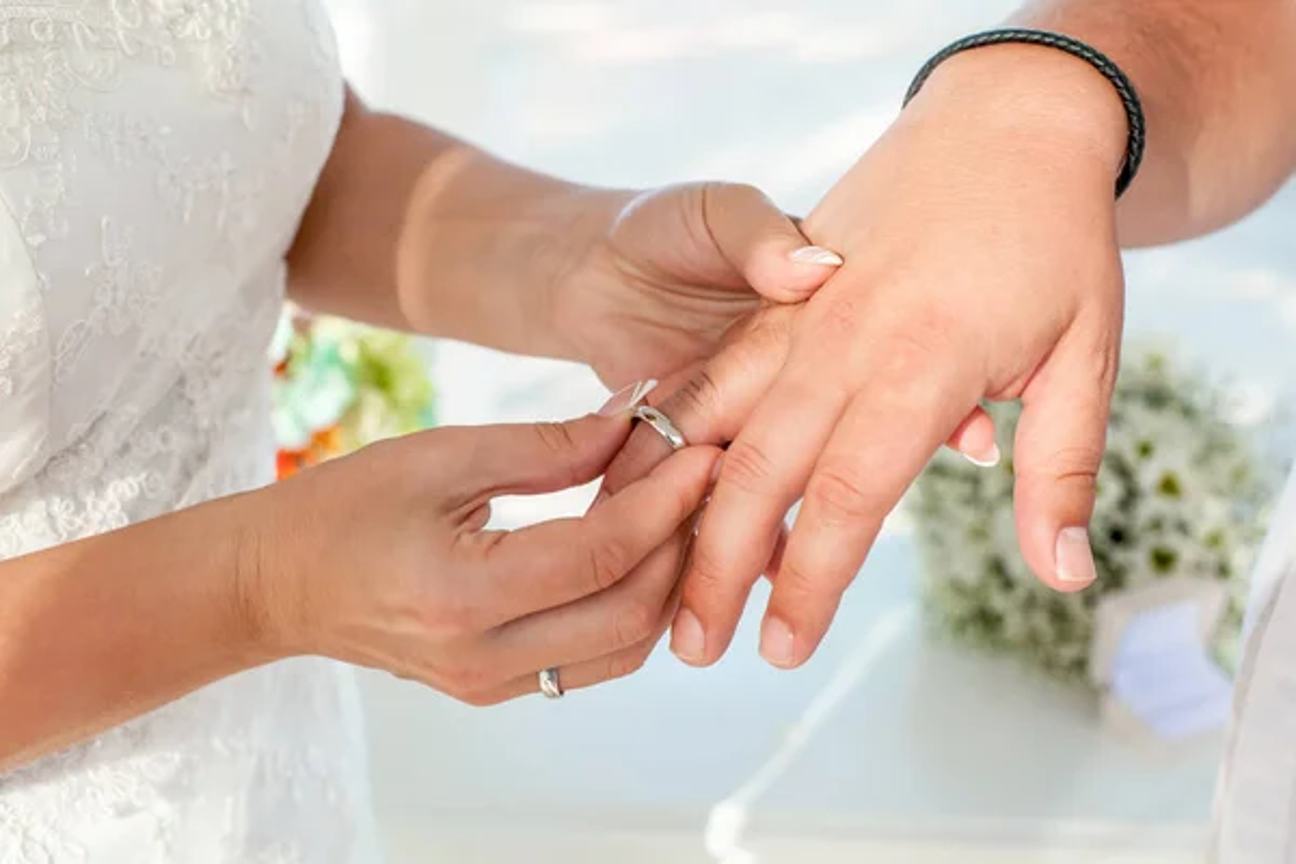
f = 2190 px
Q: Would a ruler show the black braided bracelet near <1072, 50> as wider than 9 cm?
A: no
